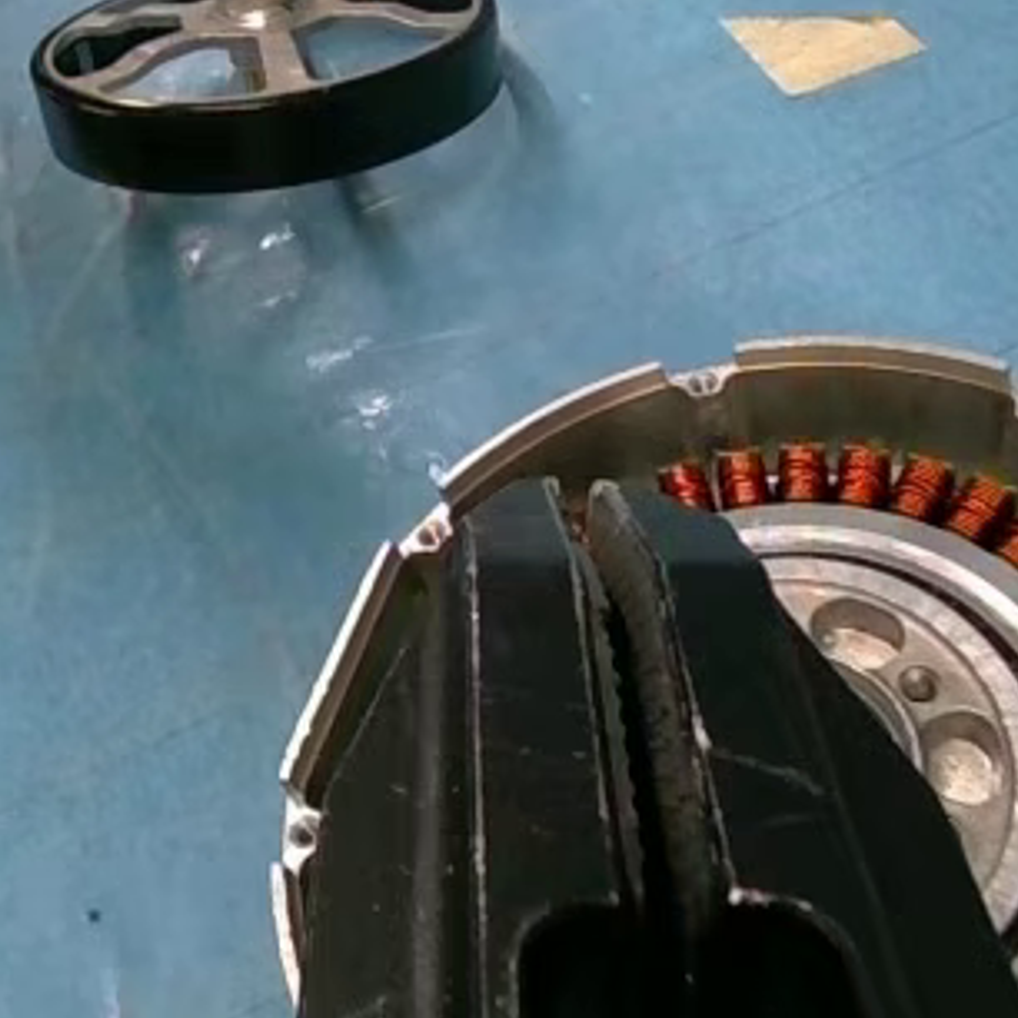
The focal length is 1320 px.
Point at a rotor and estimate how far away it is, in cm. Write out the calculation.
Location: (261, 71)
Opposite edges: (42, 107), (496, 42)
Size in pixels = √((496 − 42)² + (107 − 42)²) = 459 px
Actual size ≈ 7.7 cm
Depth = focal length × actual size ÷ size in pixels = 1320 × 7.7 ÷ 459 = 22.1 cm
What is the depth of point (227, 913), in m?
0.156
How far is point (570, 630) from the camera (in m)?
0.075
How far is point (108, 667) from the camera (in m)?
0.184
